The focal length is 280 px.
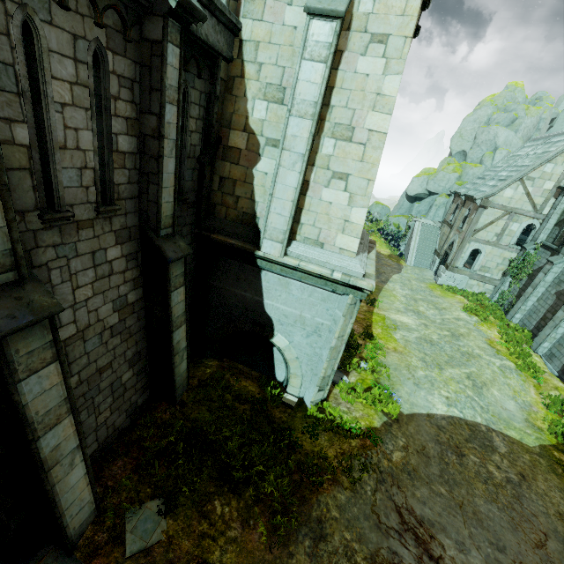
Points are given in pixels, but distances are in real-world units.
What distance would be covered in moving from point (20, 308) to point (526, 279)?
27667 mm

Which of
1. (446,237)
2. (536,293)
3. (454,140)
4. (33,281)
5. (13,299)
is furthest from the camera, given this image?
(454,140)

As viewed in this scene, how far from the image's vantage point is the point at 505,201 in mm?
21469

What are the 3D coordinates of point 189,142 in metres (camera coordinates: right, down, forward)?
(-2.28, -3.47, 7.00)

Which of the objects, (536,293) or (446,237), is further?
(446,237)

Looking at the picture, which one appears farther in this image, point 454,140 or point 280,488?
point 454,140

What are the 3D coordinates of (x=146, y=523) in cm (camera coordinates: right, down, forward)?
(-285, 507, 594)

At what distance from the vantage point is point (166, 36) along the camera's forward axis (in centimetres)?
480

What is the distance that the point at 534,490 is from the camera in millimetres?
8945

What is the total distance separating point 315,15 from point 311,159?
283 cm

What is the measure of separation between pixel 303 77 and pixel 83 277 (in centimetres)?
630

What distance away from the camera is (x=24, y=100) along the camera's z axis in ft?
12.0

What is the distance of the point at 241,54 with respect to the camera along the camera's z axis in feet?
23.3

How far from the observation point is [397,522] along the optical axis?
7285 mm

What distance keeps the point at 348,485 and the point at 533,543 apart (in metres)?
5.16

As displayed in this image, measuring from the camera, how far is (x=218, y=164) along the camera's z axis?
26.5 ft

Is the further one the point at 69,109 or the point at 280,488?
the point at 280,488

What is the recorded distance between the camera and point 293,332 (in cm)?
893

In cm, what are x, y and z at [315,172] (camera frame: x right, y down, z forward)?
(86, -287, 738)

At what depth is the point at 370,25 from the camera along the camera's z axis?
619 centimetres

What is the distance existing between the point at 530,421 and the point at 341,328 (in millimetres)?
10352

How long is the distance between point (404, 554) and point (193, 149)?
439 inches

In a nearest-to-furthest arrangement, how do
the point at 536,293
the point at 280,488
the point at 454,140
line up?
the point at 280,488
the point at 536,293
the point at 454,140
